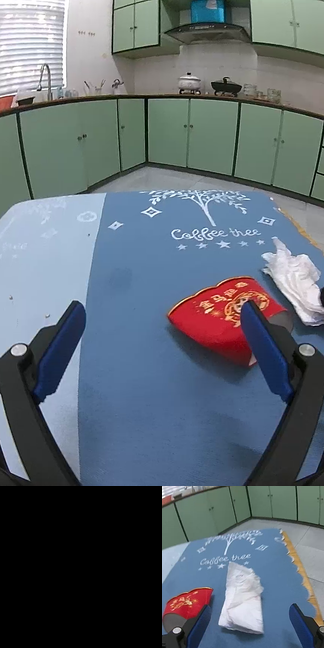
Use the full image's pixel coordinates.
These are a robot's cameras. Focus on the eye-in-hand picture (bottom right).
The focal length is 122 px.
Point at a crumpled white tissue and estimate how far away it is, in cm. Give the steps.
Location: (244, 598)
Endpoints: (225, 594), (261, 601)
Span in the image = sqrt((261 - 225)^2 + (601 - 594)^2) = 37 px
Real span ≈ 5.4 cm
Distance = focal length * real span / span in the image = 122 * 5.4 / 37 = 17.8 cm
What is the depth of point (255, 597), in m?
0.176
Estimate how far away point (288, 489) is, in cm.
148.8
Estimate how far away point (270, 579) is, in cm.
22.0
